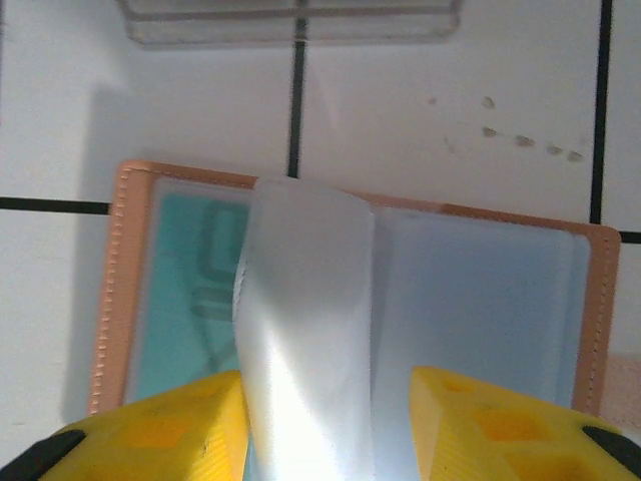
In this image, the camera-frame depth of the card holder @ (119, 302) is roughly 4.8 in.
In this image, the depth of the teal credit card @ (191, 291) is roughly 4.7 in.
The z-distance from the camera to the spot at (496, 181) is 5.0 in.
